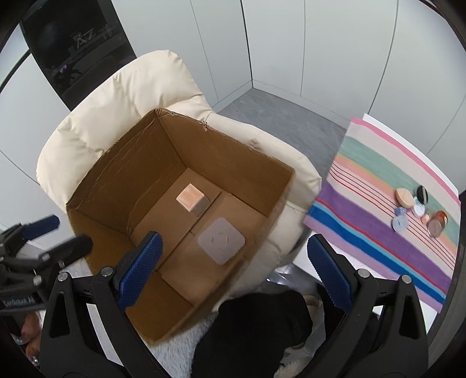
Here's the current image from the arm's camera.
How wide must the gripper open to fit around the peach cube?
6.5 cm
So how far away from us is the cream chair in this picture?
35.4 cm
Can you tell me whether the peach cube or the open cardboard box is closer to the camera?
the open cardboard box
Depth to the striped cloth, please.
31.5 cm
